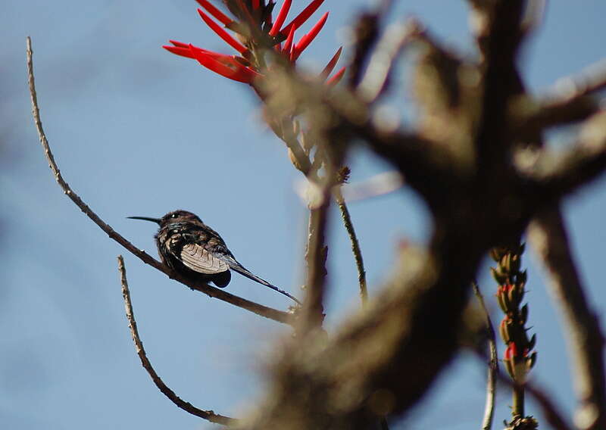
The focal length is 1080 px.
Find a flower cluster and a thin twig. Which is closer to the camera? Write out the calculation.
Flower cluster: pixel (513, 313), depth ≈ 67.9 cm
Thin twig: pixel (118, 237), depth ≈ 86.1 cm
Depths: 67.9 < 86.1
Closer: flower cluster
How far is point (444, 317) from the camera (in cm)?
52.9
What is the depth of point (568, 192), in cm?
52.1
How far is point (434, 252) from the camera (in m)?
0.525
